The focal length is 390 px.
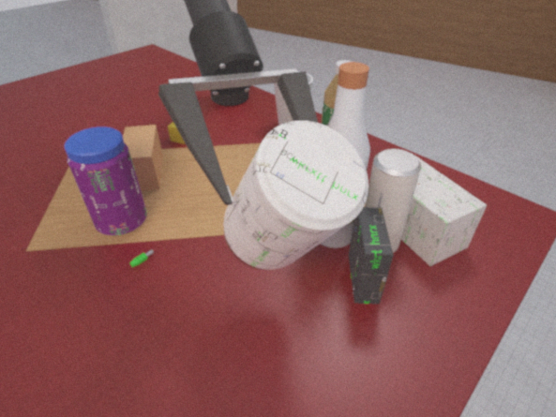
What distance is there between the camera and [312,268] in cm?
49.0

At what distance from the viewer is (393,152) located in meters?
0.448

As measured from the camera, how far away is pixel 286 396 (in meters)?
0.371

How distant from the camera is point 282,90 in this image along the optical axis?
39.1 cm

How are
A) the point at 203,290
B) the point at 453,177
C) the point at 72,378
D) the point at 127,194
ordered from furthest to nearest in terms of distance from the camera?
the point at 453,177 > the point at 127,194 > the point at 203,290 > the point at 72,378

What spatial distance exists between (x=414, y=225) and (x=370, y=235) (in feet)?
0.358

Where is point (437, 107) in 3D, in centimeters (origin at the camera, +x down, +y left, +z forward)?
(-60.7, -95.6, 230.3)

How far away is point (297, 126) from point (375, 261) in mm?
186

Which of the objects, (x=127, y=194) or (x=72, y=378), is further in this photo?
(x=127, y=194)

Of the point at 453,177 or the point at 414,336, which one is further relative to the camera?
the point at 453,177

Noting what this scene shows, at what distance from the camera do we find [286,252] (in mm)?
318

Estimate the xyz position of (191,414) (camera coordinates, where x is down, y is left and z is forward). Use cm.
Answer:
(18.9, 7.9, 35.9)

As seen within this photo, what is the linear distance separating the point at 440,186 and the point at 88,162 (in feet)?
1.409

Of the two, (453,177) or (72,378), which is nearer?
(72,378)

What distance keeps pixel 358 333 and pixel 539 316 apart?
1.100 metres

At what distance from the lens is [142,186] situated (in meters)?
0.600

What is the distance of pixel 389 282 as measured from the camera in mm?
473

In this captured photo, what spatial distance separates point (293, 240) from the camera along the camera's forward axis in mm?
289

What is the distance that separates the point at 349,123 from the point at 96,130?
1.018 ft

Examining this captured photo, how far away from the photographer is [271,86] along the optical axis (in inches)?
99.10

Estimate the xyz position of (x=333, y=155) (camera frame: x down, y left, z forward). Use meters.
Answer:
(-0.039, -0.041, 0.285)

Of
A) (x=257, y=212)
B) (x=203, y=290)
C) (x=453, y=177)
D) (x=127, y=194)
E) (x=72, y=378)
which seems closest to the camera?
(x=257, y=212)

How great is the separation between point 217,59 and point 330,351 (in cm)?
30.9
